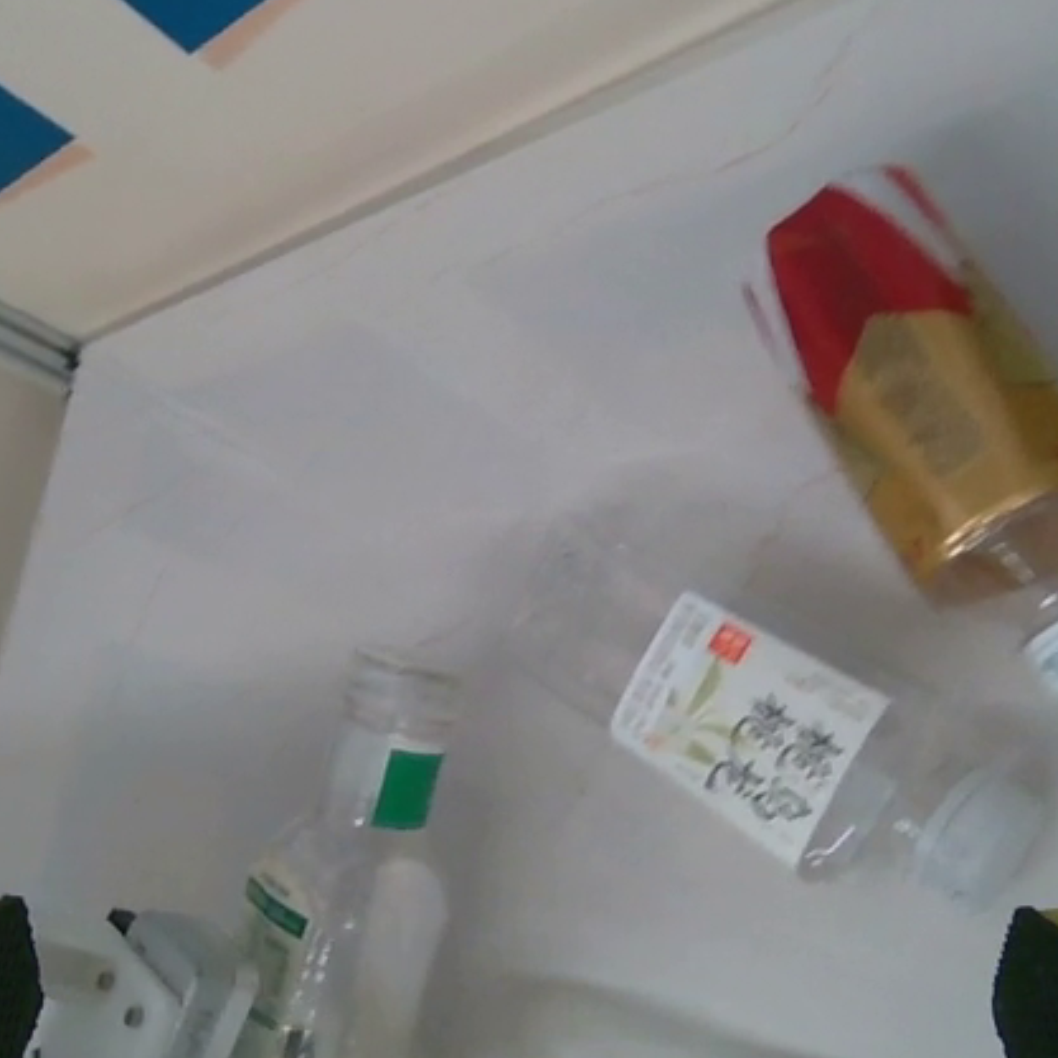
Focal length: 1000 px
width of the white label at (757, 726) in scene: 7.7 cm
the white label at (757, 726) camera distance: 31.0 cm
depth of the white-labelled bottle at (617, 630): 41.4 cm
